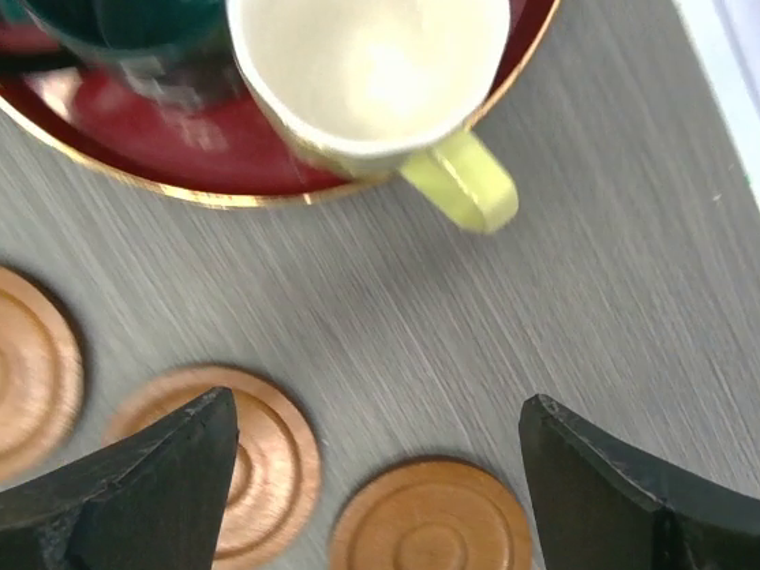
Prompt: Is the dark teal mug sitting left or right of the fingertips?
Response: left

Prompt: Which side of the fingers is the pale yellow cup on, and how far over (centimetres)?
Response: 0.3 centimeters left

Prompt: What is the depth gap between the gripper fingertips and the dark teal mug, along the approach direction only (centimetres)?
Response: about 11.9 centimeters

